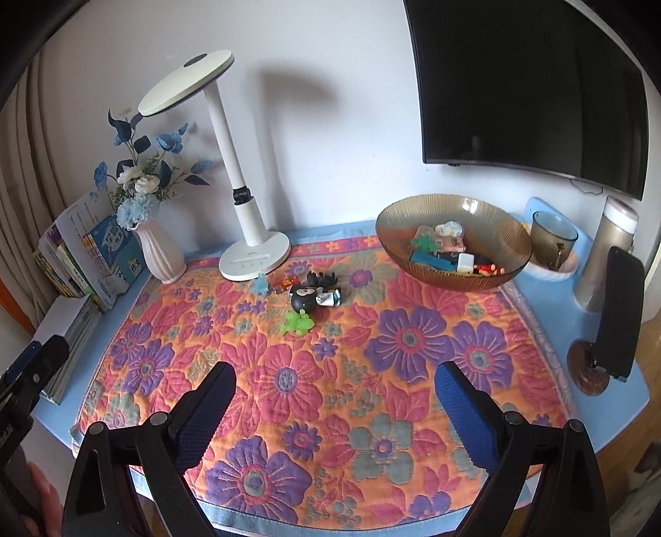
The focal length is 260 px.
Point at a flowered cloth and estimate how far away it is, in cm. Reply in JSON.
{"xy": [336, 433], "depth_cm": 23.6}
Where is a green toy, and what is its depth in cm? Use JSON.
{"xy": [299, 323], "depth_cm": 34.3}
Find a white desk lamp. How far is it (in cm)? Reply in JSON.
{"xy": [262, 250], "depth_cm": 50.1}
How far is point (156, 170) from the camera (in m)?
0.388
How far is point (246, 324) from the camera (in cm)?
37.3
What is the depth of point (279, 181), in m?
0.519
